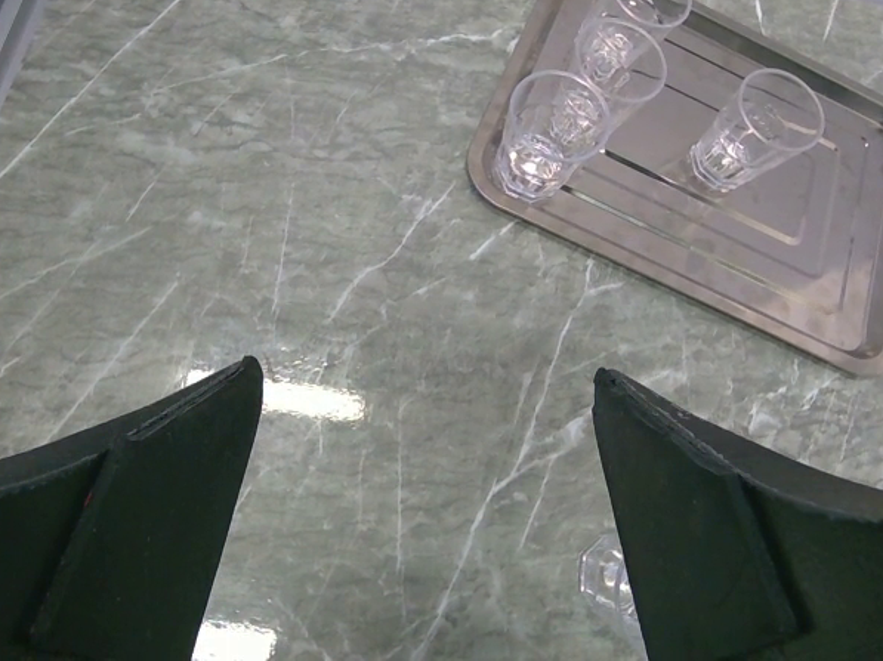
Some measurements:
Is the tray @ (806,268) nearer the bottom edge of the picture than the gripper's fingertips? No.
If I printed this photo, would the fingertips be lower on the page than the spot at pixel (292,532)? No.
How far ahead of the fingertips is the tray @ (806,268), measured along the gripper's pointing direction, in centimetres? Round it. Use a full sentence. Projected onto the approach axis, the distance from the fingertips to the tray @ (806,268) comes to 23 centimetres.
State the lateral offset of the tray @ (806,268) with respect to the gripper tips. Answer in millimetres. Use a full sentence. I need to move sideways to line up with the tray @ (806,268), and the move is 277 millimetres right.
